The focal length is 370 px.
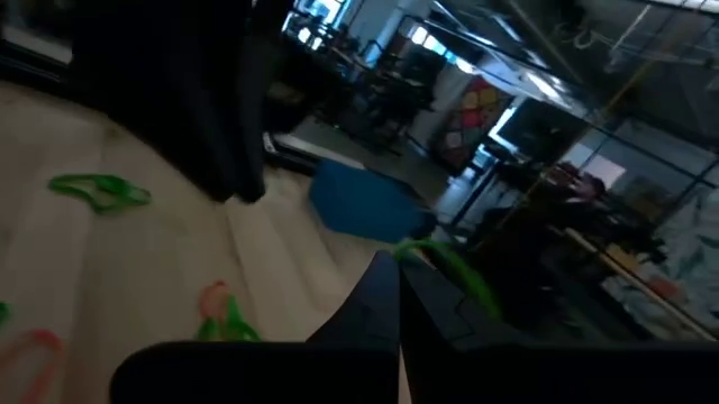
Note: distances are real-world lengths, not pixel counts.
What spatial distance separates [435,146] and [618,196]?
1801mm

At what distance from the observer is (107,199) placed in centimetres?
36.3

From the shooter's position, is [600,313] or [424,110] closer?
[600,313]

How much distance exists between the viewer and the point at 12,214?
292 mm

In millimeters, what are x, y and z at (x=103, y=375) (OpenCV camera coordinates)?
(-166, 111, 233)

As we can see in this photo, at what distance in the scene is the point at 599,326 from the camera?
2.369 metres

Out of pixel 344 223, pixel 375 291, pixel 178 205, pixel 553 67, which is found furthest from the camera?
pixel 553 67

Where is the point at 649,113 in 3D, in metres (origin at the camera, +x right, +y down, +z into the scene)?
(2.373, -0.742, 2.980)

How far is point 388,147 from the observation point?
4.303m

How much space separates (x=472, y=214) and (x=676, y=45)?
83.18 inches

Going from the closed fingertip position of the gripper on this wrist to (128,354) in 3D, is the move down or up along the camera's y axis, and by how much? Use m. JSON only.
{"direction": "down", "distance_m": 0.087}

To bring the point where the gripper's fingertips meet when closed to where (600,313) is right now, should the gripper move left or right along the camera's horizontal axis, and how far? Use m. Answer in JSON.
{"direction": "right", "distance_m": 1.572}

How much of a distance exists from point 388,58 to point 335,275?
406.0cm

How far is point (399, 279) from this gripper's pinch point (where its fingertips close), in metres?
0.025

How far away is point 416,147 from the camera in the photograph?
13.622 feet

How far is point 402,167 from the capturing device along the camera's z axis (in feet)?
13.773

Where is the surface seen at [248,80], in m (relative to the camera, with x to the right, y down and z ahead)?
(-0.052, -0.057, 0.167)

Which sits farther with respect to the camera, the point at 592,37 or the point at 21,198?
the point at 592,37

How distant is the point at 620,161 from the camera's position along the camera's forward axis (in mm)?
2980

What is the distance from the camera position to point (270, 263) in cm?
42.3

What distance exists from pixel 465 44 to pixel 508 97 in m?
0.755

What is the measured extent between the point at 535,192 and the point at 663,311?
116.0cm

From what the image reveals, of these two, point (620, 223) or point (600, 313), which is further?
point (620, 223)

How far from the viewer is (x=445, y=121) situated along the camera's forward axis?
4050 mm

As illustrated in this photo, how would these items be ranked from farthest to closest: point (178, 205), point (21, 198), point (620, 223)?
1. point (620, 223)
2. point (178, 205)
3. point (21, 198)

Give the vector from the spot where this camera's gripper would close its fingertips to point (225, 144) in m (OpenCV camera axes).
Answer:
(-0.066, -0.043, 0.039)

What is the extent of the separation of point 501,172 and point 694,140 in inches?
55.19
